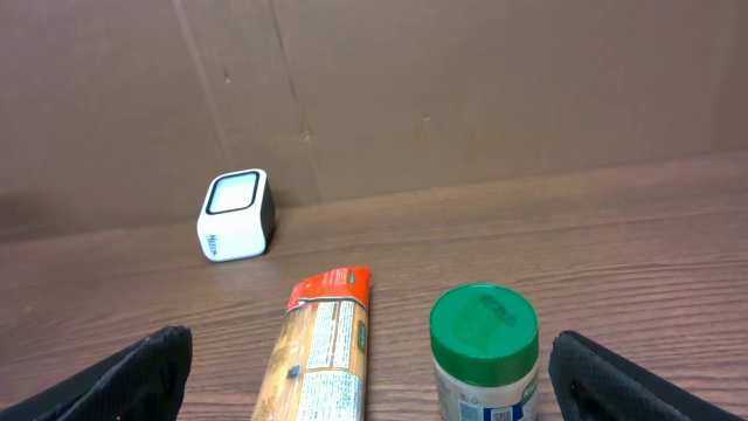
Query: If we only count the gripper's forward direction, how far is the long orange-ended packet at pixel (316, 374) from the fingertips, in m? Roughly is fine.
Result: The forward distance from the fingertips along the tool axis to the long orange-ended packet at pixel (316, 374) is 0.13 meters.
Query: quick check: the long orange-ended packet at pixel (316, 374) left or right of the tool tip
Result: To bring the tool in line with the long orange-ended packet at pixel (316, 374), nudge it left.
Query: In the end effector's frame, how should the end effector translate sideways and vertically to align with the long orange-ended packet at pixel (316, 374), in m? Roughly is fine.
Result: In the gripper frame, pointing the fingers straight at the long orange-ended packet at pixel (316, 374) calls for a shift of 0.04 meters to the left and 0.16 meters down.
